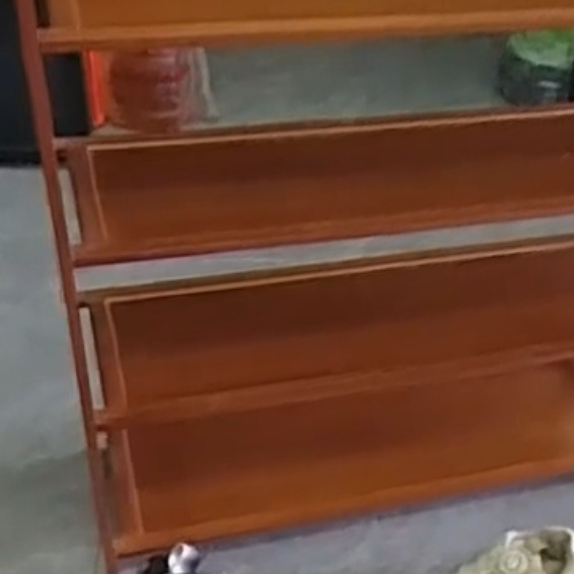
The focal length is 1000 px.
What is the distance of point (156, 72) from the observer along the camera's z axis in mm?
1855

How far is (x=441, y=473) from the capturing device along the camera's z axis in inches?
48.80

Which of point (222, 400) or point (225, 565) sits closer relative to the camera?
point (225, 565)

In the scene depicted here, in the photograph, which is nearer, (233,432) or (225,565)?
(225,565)

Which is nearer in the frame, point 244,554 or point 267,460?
point 244,554

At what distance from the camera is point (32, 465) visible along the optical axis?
48.19 inches

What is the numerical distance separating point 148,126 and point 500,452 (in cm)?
99.8

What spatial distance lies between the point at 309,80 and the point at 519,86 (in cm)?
49.9

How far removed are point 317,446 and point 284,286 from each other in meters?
0.208

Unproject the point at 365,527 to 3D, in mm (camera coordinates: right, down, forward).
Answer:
(89, 274, 1117)

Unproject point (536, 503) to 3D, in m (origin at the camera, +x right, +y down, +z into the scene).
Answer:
(0.310, 0.269, 1.199)

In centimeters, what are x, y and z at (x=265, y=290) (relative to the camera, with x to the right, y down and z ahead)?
(-2.5, 0.6, 123.4)

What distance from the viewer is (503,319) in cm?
120.5

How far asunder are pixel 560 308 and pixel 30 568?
666 mm

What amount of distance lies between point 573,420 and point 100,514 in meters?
0.577

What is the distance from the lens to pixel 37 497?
3.865 feet

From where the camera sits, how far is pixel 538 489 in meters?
1.215

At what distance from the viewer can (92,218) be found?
2.910 feet

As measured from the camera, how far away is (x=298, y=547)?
1093mm

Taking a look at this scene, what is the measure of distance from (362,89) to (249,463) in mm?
1222

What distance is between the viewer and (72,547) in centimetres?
110.7
